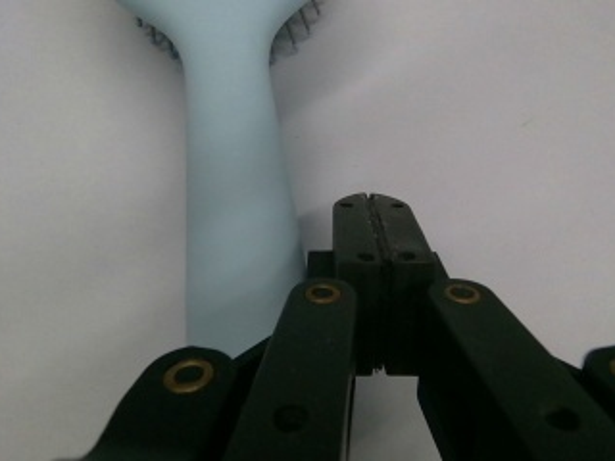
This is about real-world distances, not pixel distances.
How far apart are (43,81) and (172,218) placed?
0.202ft

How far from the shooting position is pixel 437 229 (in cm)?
11.9

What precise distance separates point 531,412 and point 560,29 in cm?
14.8

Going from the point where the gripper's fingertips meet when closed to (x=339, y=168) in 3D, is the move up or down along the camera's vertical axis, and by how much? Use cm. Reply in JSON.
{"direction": "up", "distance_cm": 2.1}

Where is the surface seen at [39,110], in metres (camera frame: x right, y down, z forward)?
(-0.080, -0.036, 0.131)

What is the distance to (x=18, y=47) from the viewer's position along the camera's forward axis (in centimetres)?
13.8

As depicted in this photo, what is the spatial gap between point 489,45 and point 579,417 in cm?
13.2

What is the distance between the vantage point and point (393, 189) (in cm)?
12.3

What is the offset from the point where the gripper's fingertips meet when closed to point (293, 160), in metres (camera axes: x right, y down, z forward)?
(-0.023, -0.023, 0.016)

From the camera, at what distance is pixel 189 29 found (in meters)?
0.103

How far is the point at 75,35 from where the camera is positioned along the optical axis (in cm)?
13.9

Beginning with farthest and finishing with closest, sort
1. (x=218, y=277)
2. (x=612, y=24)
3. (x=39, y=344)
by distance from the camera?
(x=612, y=24) > (x=39, y=344) > (x=218, y=277)

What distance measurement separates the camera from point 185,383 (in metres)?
0.057

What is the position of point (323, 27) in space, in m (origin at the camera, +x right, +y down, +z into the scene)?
(0.006, -0.069, 0.141)

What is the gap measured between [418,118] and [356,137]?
0.021 m

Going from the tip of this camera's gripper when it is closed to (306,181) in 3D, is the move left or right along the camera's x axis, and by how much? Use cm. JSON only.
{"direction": "left", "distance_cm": 1.9}

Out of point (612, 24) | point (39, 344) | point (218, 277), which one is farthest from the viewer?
point (612, 24)

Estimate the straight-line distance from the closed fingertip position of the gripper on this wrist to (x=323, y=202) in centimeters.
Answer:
2.1

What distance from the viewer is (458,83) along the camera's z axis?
134 mm

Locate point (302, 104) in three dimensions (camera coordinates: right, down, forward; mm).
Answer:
(-1, -40, 132)

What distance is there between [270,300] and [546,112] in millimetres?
110

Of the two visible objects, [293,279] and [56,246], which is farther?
[56,246]

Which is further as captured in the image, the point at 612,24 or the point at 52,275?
the point at 612,24

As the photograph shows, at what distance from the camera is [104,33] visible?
0.458 ft

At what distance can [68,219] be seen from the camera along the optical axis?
0.395ft

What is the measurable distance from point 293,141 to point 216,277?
0.180ft

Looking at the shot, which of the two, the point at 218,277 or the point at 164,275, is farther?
the point at 164,275
